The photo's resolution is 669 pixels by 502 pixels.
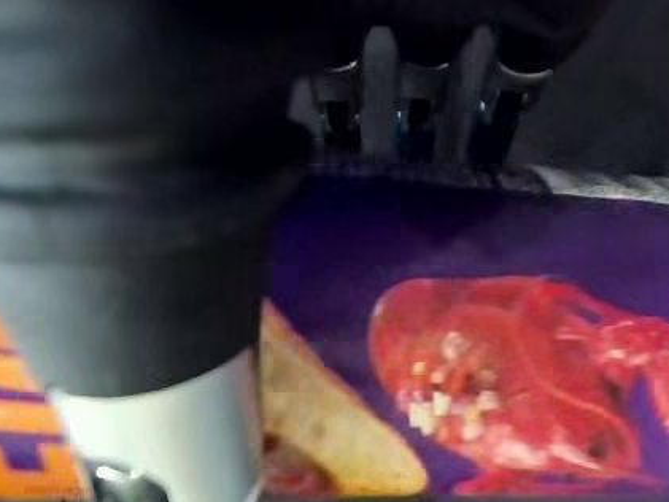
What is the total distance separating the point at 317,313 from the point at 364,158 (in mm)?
33

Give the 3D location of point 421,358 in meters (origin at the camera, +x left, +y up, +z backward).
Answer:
(-0.016, -0.019, -0.085)

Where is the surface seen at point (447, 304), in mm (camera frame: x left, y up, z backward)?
(-20, -10, -86)

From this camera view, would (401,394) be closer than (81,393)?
No

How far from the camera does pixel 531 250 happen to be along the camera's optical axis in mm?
88

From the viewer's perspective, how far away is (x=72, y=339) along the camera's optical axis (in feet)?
0.181

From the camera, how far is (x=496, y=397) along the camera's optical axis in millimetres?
86

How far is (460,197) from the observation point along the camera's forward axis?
89 mm

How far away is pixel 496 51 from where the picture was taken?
98 millimetres

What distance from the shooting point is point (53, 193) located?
48mm

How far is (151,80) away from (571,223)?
0.078 m

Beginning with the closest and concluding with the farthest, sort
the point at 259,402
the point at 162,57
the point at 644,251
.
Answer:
the point at 162,57 < the point at 259,402 < the point at 644,251

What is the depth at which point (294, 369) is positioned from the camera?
8.4 cm

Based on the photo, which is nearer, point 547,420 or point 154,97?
point 154,97

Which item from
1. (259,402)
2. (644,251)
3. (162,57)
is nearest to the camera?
(162,57)

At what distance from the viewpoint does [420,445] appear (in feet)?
0.283

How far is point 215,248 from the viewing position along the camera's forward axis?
0.054 meters

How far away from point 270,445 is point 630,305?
7.2cm

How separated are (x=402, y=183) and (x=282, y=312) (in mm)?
32

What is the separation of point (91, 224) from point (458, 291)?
60mm

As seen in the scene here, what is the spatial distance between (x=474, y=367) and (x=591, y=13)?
67mm

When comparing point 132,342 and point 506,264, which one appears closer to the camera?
point 132,342

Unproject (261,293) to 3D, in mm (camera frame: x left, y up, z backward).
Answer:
(10, -6, -64)
